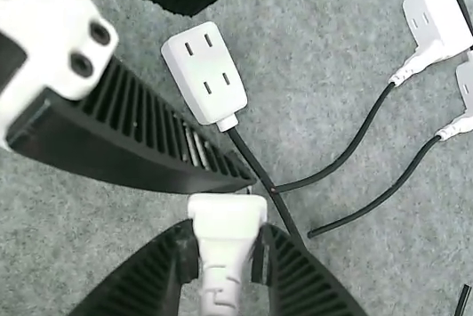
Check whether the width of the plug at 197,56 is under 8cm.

yes

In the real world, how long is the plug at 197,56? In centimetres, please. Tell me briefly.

Around 6.0cm long.

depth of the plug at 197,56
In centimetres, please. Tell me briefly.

About 22.2cm.

